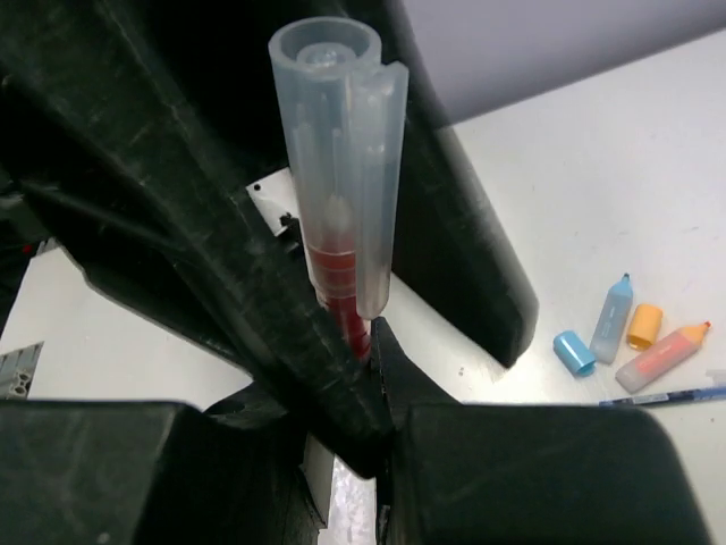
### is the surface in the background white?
yes, it's white

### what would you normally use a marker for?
drawing, colouring or highlighting

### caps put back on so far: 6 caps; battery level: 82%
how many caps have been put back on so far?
6 caps have been put back on so far.

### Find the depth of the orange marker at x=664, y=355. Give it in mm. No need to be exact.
413 mm.

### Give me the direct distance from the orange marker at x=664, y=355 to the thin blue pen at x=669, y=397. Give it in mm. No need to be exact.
39 mm.

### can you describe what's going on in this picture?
a dark gripper fills much of the view, with a clear-capped pen that looks red inside held up close to the camera. behind it is a white surface with a few uncapped markers, their loose caps and a thin pen off to the right.

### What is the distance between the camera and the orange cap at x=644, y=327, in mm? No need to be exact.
428 mm.

